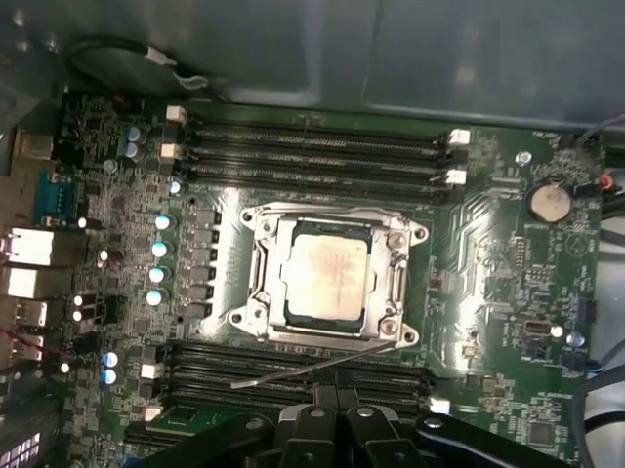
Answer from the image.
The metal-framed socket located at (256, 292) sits 8.3 inches from the camera.
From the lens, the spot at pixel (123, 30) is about 6.3 inches away.
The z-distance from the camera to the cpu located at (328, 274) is 8.1 inches.
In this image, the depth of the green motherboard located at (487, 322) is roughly 8.2 inches.
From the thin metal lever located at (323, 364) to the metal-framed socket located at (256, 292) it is 2.1 inches.
